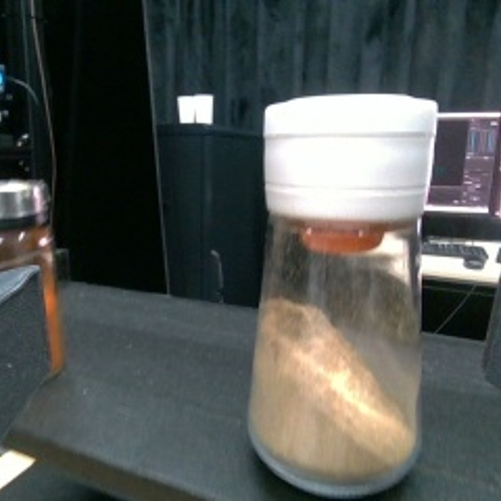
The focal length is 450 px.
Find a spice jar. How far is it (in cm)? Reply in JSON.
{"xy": [349, 142], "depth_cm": 13.6}
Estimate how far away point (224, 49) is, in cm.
231.1
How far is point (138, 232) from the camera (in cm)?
144.7
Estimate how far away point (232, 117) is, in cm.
234.3
